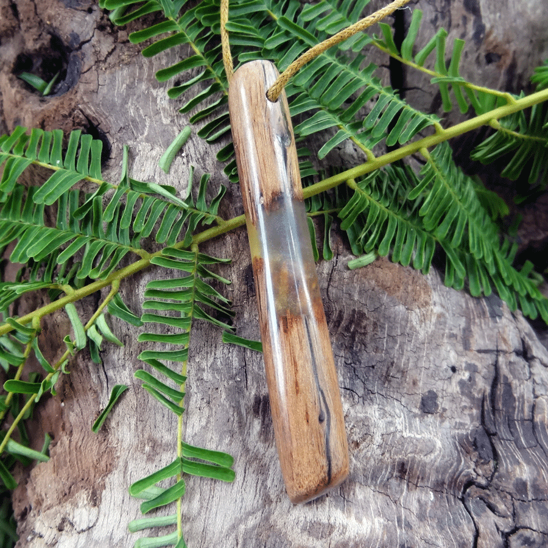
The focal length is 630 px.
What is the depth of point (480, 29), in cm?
12.7
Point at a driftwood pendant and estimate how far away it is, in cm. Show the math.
Location: (286, 289)
Edges: (249, 64), (316, 496)
Span in the image = sqrt((316 - 249)**2 + (496 - 64)**2) = 437 px
Real span ~ 6.6 cm
Depth = focal length * real span / span in the image = 630 * 6.6 / 437 = 9.5 cm
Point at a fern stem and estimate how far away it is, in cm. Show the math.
Location: (441, 75)
Edges: (372, 42), (515, 101)
Span in the image = sqrt((515 - 372)**2 + (101 - 42)**2) = 155 px
Real span ~ 2.6 cm
Depth = focal length * real span / span in the image = 630 * 2.6 / 155 = 10.6 cm
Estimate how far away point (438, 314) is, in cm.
11.5
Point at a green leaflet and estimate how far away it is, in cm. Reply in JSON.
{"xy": [109, 407], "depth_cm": 10.5}
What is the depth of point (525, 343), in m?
0.117
